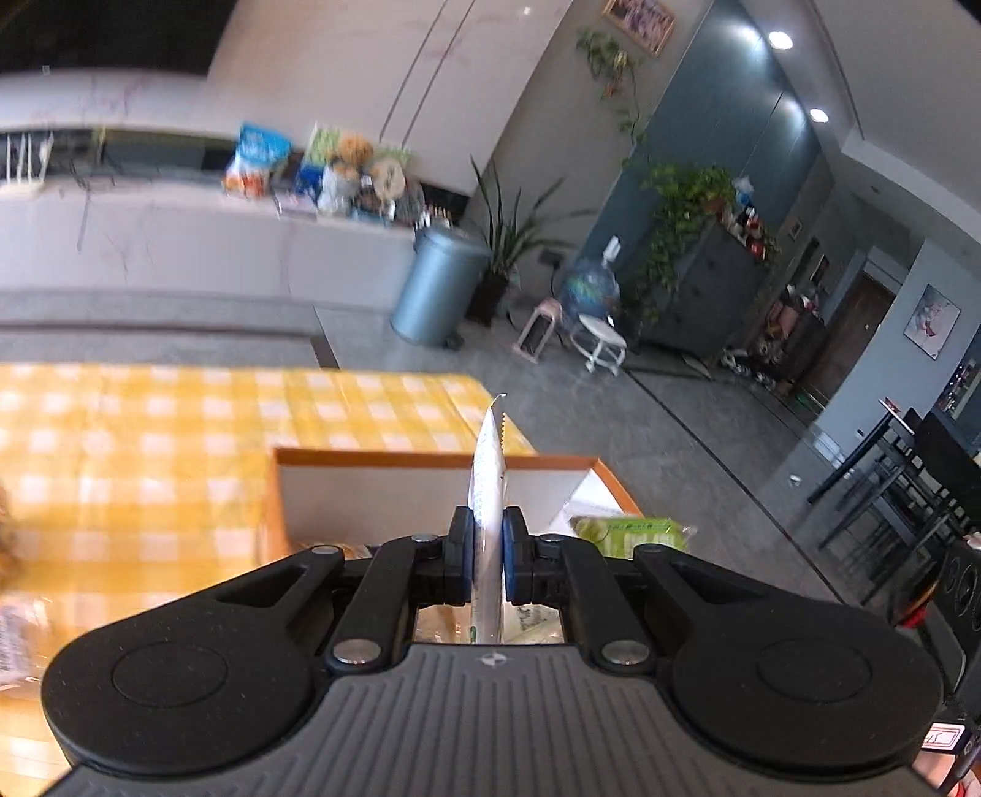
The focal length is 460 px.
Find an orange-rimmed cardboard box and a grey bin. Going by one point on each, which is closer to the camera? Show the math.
Orange-rimmed cardboard box: pixel (342, 496), depth ≈ 30.1 cm
Grey bin: pixel (451, 259), depth ≈ 143.3 cm
Depths: 30.1 < 143.3
Answer: orange-rimmed cardboard box
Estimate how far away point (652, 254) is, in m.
2.42
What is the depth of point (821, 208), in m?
3.18
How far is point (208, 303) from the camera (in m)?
1.23
